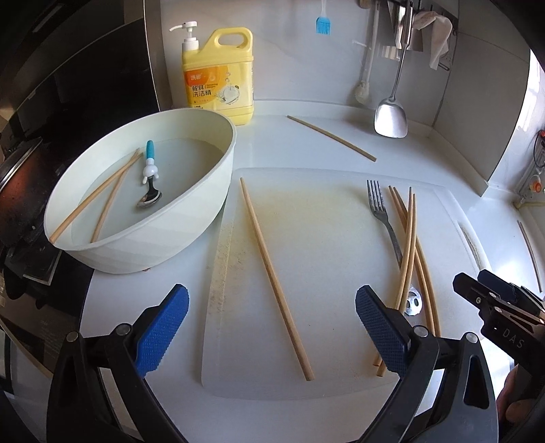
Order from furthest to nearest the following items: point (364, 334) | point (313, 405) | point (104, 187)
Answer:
1. point (104, 187)
2. point (364, 334)
3. point (313, 405)

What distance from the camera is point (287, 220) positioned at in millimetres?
228

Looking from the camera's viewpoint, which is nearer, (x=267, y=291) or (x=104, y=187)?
(x=267, y=291)

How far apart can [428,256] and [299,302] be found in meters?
0.169

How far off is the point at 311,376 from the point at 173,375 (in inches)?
4.52

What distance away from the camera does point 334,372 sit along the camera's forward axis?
0.132 meters

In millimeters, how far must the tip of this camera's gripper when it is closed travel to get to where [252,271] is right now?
62

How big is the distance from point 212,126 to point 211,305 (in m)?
0.256

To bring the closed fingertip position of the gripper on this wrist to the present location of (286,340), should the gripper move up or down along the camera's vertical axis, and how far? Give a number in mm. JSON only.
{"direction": "down", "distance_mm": 56}

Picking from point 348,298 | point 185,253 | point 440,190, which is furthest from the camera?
point 440,190

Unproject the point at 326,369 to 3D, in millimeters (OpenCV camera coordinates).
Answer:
(42, 113, 134)

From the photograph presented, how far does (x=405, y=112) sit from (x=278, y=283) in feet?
1.913

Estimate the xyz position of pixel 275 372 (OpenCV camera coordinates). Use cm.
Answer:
(0.2, 11.3, 13.5)

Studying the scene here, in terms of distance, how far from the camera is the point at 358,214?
23.5 centimetres

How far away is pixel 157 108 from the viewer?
0.343 m

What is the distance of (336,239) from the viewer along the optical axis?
212 mm

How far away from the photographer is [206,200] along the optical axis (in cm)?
18.5

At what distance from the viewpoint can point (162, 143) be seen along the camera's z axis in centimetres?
31.9

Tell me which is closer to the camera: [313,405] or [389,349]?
[389,349]

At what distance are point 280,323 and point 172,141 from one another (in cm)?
33.9

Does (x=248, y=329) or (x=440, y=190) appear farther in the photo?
(x=440, y=190)

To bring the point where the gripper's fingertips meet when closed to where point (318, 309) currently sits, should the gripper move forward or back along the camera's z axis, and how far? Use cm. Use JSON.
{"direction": "forward", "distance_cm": 3.7}

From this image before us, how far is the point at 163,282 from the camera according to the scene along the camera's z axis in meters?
0.187

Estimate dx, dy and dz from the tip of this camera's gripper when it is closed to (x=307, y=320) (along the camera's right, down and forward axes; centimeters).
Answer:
(2.9, 4.2, 3.1)

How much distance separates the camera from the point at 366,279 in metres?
0.183

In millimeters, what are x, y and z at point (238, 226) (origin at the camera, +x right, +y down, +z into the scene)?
(-36, -1, 222)

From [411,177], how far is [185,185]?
37.6 cm
